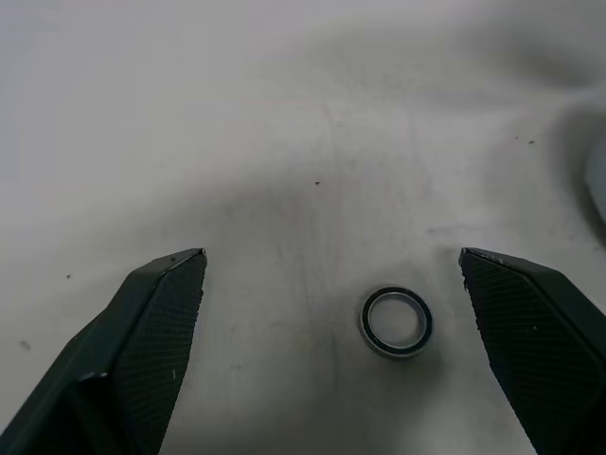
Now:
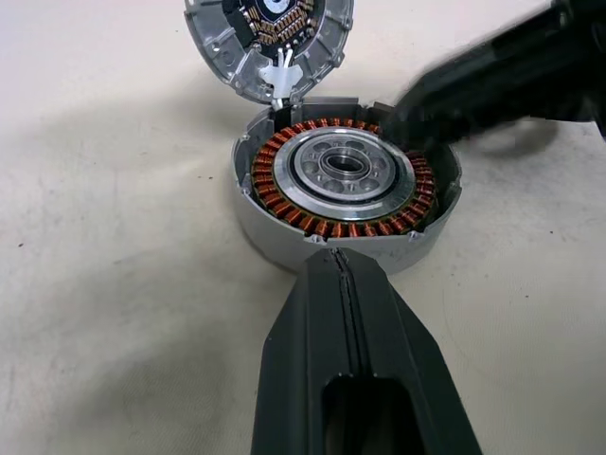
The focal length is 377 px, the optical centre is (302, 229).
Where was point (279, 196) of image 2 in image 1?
out of view
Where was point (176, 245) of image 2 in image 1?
[501, 224]
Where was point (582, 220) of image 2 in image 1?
out of view
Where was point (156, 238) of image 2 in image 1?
[474, 210]
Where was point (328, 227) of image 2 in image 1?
out of view
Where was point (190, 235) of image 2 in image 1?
[517, 216]
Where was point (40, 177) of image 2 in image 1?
[324, 104]
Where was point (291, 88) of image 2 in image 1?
out of view
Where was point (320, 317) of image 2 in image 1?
on the gripper
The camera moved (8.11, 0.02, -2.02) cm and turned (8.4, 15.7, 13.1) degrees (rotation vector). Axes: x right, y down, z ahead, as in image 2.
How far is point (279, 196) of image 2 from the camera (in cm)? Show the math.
Same point in image 1: out of view, so can't triangulate
Depth ≈ 14.6 cm
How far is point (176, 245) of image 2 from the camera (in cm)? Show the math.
Same point in image 1: (501, 224)
Lens distortion: small
Without the rotation = (501, 224) rotated by (-8.4, -15.7, -13.1) degrees = (384, 247)
Shift in x = 384 − 176 = 208 px
Pixels from centre = 384 − 302 = 82 px
Depth = (focal length × move right − pixels from centre × move ahead) / shift = (377 × 8.11 − 82 × (-2.02)) / 208 = (3057.47 − (-165.64)) / 208 = 3223.11 / 208 = 15.5 cm
